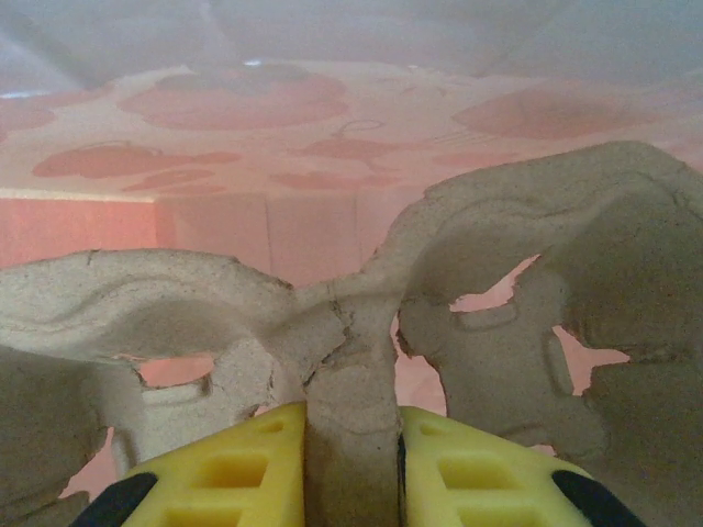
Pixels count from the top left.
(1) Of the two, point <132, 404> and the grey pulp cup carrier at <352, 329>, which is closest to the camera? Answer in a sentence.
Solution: In this photo, of point <132, 404> and the grey pulp cup carrier at <352, 329>, the one closer to the camera is the grey pulp cup carrier at <352, 329>.
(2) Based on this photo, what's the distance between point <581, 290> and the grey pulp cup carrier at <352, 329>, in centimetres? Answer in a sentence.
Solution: The actual distance between point <581, 290> and the grey pulp cup carrier at <352, 329> is close to 8.6 cm.
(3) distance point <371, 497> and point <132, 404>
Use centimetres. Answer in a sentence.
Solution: From point <371, 497> to point <132, 404> it is 7.0 cm.
